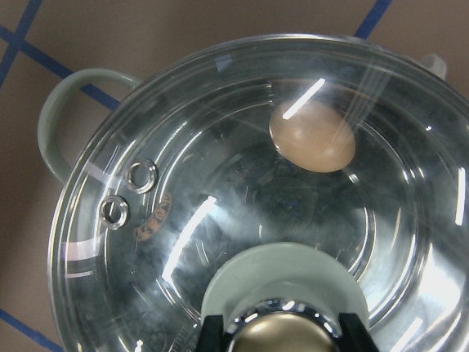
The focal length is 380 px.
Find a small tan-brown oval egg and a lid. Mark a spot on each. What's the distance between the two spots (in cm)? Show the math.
Small tan-brown oval egg: pixel (316, 139), depth ≈ 21.5 cm
Lid: pixel (183, 183), depth ≈ 20.8 cm
Offset in the image plane ≈ 7.9 cm
Depth offset = 21.5 - 20.8 = 0.7 cm
Total distance = √(offset in the image plane² + depth offset²) = √(7.9² + 0.7²) = 7.9 cm
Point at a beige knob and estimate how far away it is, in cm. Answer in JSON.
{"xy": [283, 351], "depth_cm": 12.8}
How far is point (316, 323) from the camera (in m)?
0.129
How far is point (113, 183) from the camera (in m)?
0.195
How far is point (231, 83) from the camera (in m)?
0.187
